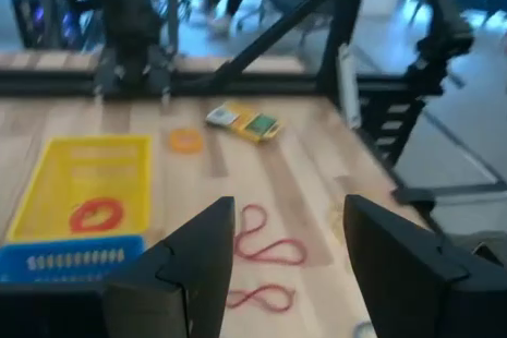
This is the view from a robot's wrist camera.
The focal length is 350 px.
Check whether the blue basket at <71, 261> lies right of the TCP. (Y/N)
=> N.
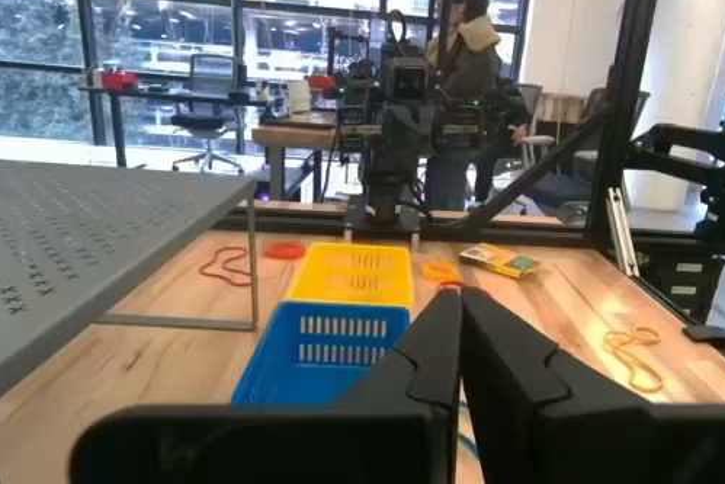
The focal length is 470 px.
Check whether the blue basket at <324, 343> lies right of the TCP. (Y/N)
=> N.
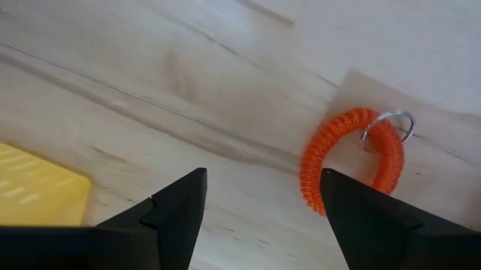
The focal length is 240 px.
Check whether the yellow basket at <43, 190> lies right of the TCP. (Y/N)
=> N.
